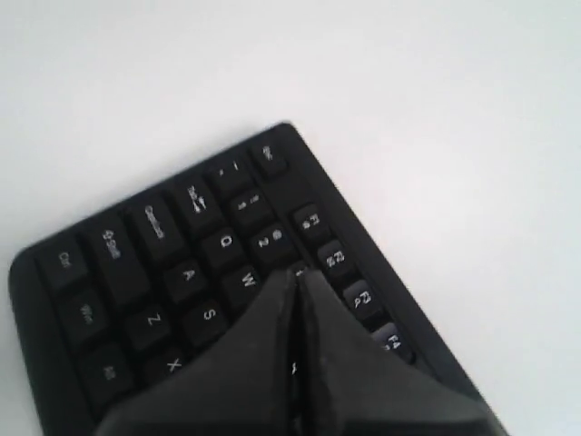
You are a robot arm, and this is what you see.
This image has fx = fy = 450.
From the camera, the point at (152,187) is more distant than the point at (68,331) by 3 centimeters.
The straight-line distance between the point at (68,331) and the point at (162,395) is 13 centimeters.
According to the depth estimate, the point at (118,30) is 26 centimeters from the camera.
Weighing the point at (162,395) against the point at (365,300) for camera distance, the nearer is the point at (162,395).
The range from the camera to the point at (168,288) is 18 centimeters.
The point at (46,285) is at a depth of 18 centimeters.
